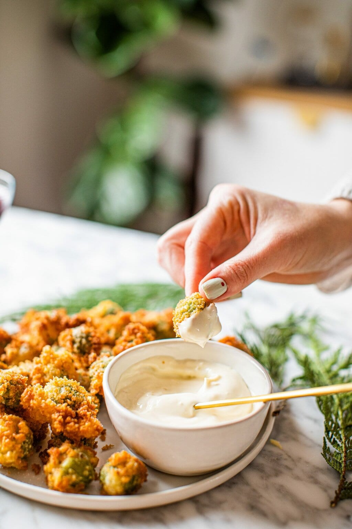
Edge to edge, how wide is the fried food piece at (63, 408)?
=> 3.4 cm
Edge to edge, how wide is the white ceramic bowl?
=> 9.4 cm
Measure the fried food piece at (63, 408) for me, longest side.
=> 5.2 cm
